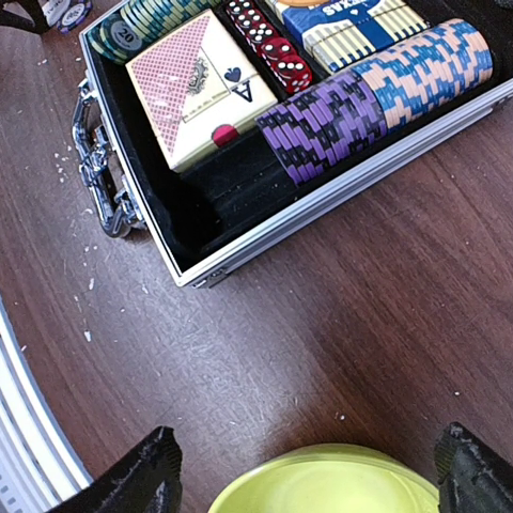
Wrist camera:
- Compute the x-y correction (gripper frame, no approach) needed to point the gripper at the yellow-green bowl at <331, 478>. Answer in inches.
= 0.5 right / 3.4 down
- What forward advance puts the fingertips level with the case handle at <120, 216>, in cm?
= 10.7
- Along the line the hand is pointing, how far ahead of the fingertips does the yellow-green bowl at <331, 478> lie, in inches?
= 1.6
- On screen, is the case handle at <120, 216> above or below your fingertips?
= above
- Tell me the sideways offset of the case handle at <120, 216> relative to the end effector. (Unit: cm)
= 9.9 left
